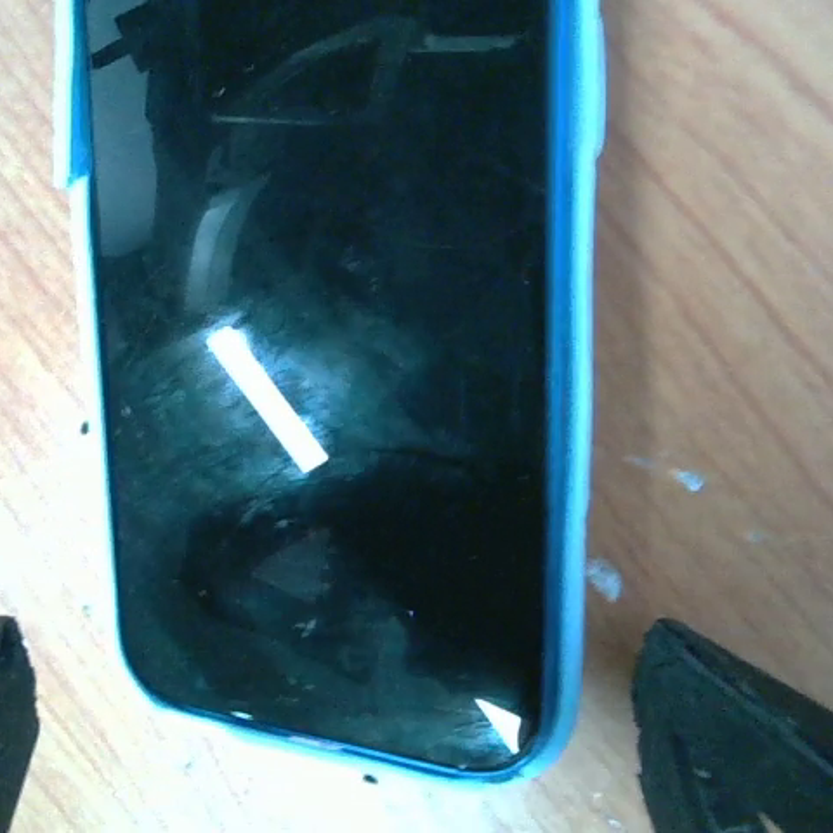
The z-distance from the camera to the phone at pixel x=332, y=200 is 9 cm.
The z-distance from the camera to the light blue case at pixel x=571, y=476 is 9 cm.
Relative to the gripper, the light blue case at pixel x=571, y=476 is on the right.
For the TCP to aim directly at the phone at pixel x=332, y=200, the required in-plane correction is 0 cm to the left and 6 cm up.
